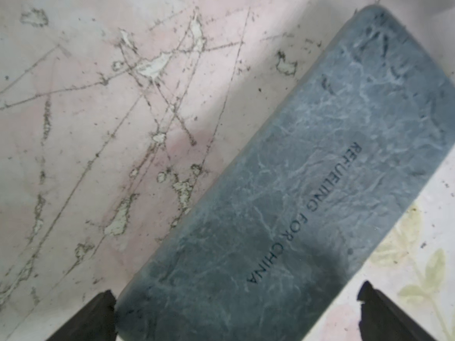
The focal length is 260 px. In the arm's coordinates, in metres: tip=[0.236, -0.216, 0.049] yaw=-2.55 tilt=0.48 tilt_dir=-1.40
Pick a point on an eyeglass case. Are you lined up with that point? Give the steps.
Eyeglass case: pixel (295, 206)
Where the gripper would land: (237, 302)
Offset right in the image ≈ 0.022 m
Offset up in the image ≈ 0.033 m
Image right, in the arm's axes = (cos(yaw), sin(yaw)) = (cos(-2.55), sin(-2.55)) = (-0.830, -0.558)
Image up, in the arm's axes = (-sin(yaw), cos(yaw)) = (0.558, -0.830)
Move = offset right * image right + offset up * image up = 0.022 * (-0.830, -0.558) + 0.033 * (0.558, -0.830) = (0.000, -0.040) m
Goal = tip + move = (0.236, -0.216) + (0.000, -0.040) = (0.236, -0.256) m
Distance to move = sqrt(0.000^2 + (-0.040)^2) = 0.040 m
Lined up (within 0.02 m)? 0.040 >= 0.02, so no
